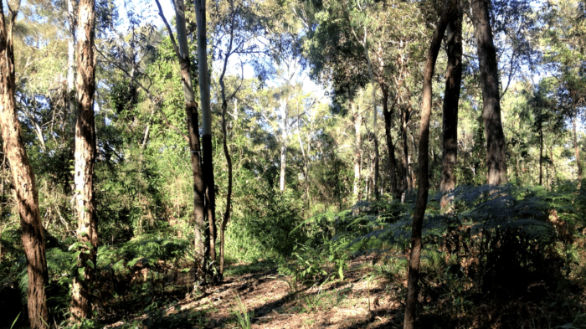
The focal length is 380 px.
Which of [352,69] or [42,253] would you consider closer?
[42,253]

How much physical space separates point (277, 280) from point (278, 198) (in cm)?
526

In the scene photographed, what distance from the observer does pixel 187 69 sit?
6.62 meters

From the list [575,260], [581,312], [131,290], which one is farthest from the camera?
[131,290]

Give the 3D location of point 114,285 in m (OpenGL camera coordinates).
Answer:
(-2.44, -1.65, -5.16)

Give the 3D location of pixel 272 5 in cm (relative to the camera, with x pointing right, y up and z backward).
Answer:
(-91, 707, -1681)

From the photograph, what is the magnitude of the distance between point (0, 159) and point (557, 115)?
1082 inches

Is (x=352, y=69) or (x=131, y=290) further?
(x=352, y=69)

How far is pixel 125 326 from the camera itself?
408 cm

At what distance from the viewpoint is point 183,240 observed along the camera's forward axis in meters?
5.71

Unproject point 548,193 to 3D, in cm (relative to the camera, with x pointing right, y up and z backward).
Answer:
(301, -35, -446)

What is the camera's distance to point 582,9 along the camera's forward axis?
18812 mm

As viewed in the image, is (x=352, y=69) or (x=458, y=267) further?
(x=352, y=69)

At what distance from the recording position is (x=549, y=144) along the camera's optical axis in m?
34.0

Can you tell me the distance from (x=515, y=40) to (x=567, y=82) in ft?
20.6

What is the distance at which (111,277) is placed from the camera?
201 inches

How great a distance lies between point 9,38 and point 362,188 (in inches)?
768

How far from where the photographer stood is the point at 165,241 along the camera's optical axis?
5.41 meters

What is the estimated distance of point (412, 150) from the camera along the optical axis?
31016mm

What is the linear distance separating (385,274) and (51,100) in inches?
829

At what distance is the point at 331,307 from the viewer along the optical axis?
419cm

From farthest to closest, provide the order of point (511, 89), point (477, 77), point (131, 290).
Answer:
point (511, 89) > point (477, 77) > point (131, 290)

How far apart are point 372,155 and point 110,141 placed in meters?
24.0
